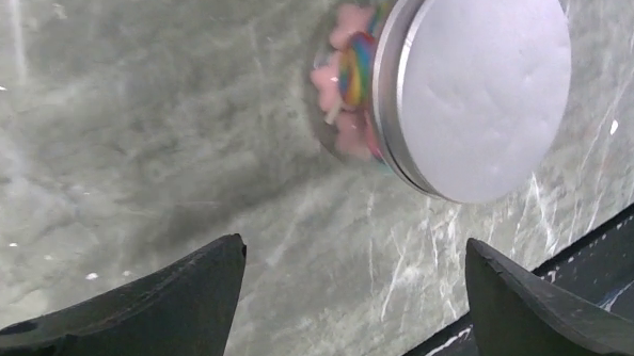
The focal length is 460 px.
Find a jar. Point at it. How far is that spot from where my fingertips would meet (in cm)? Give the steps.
Where the fingertips would meet: at (352, 247), depth ≈ 14.9 cm
Jar: at (440, 74), depth ≈ 14.1 cm
Ahead = object depth − fingertip depth = 14.1 − 14.9 = -0.8 cm
Right of the fingertips ≈ 2.7 cm
Down from the fingertips ≈ -5.4 cm
Total distance = √(ahead² + right² + down²) = √((-0.8)² + 2.7² + (-5.4)²) = 6.1 cm
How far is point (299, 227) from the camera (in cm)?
20.6
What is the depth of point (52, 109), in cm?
14.6
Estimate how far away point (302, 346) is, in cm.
22.3
